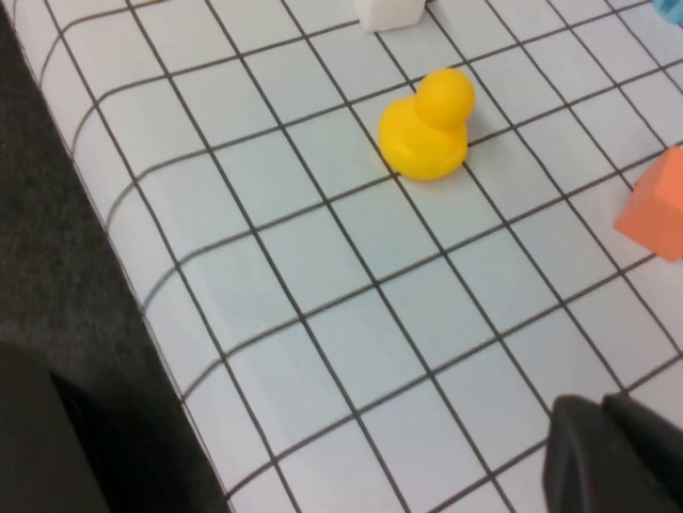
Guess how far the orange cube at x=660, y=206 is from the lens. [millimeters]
381 mm.
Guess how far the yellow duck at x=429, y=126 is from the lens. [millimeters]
380 mm.
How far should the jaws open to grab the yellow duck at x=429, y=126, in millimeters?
53 mm.
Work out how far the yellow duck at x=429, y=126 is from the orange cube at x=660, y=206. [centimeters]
14.3 cm.
